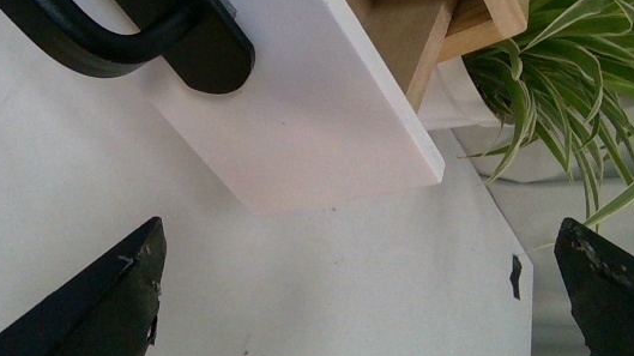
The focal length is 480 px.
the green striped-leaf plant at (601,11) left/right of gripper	Right.
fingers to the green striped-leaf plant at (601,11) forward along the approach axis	21 centimeters.
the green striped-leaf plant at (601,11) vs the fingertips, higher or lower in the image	Higher.
